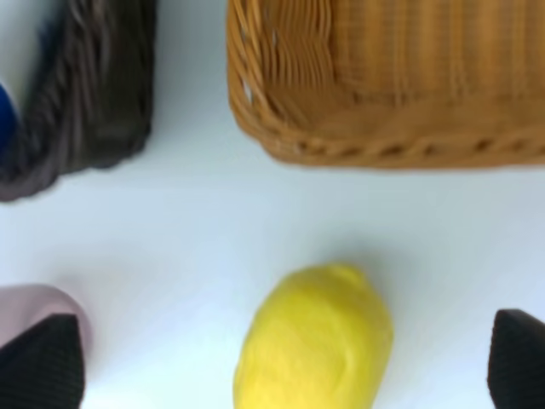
What vertical correction in the tool frame aligns the tool tip with the lemon at x=315, y=341?
(a) down: 1.7 in
(b) up: 1.7 in
Answer: (a)
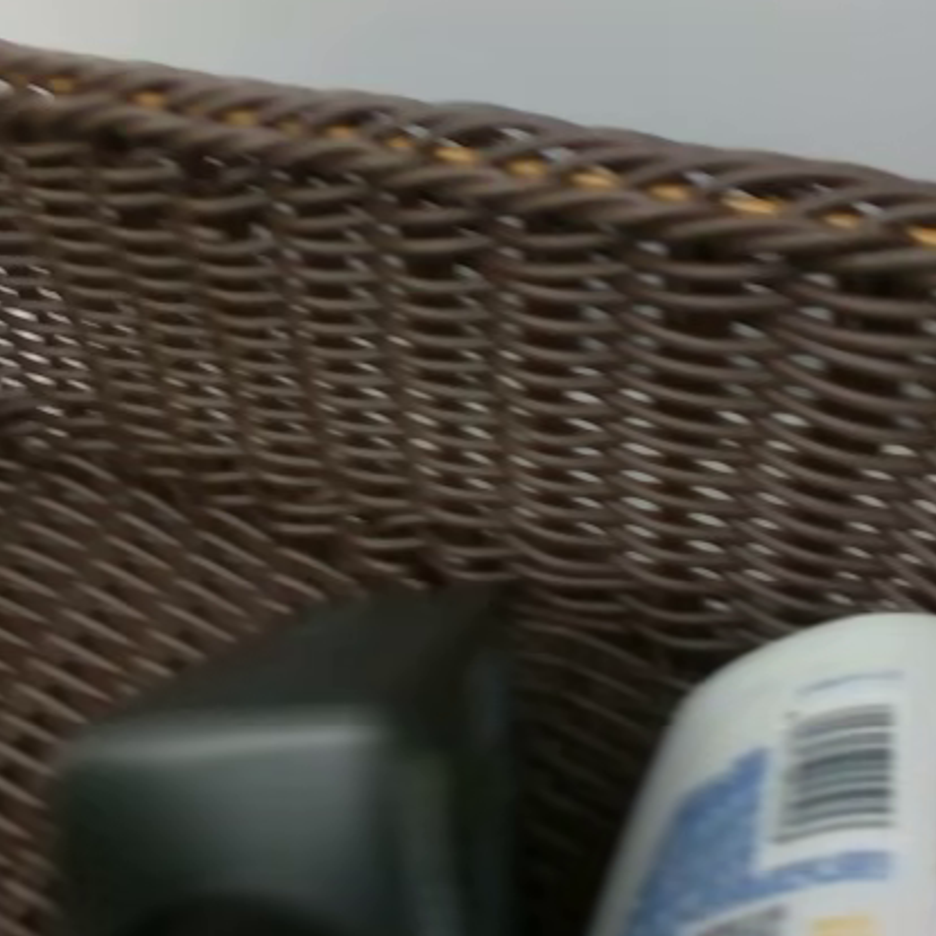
What vertical correction in the tool frame aligns the tool tip with the white bottle at x=801, y=785?
(a) down: 1.3 in
(b) up: 1.3 in
Answer: (a)
